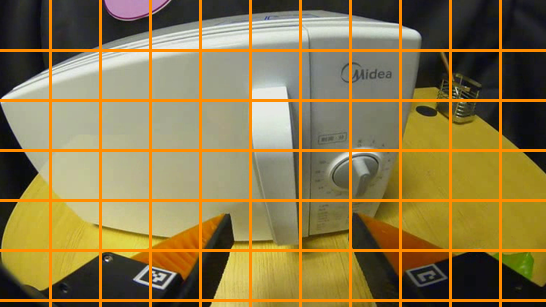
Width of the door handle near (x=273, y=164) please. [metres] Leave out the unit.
0.020
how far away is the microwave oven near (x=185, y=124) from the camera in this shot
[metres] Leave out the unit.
0.141
